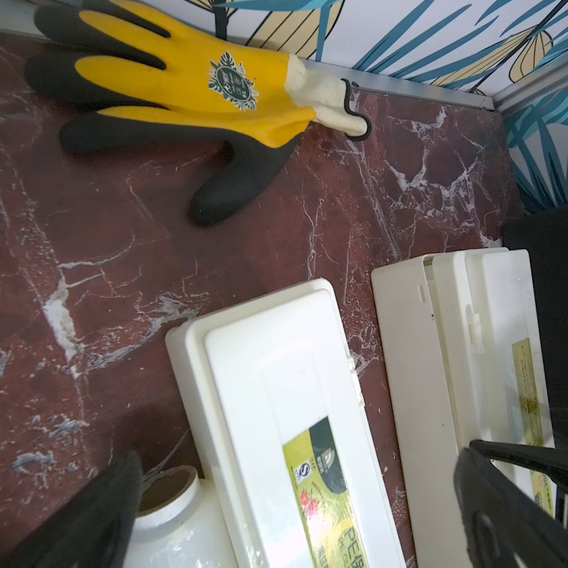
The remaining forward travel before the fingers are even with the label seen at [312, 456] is 43 mm.
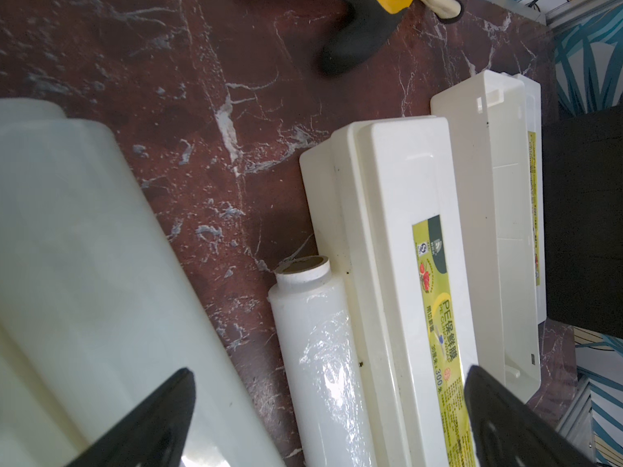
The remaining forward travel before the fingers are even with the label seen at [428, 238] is 95 mm.
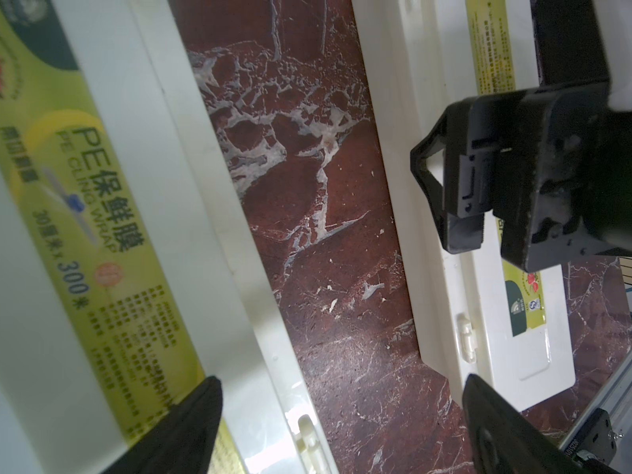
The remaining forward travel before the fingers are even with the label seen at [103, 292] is 13 mm.
